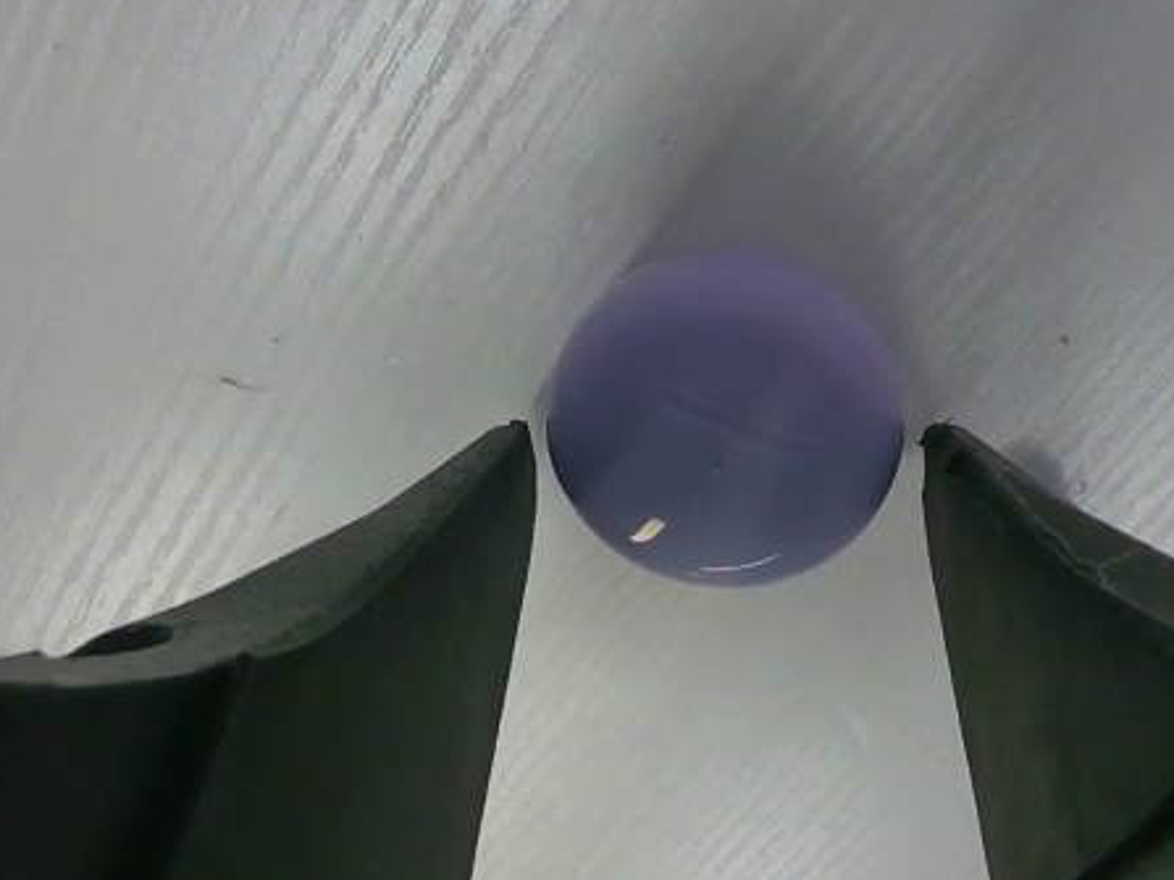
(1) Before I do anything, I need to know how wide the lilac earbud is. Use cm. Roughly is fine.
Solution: Around 5 cm
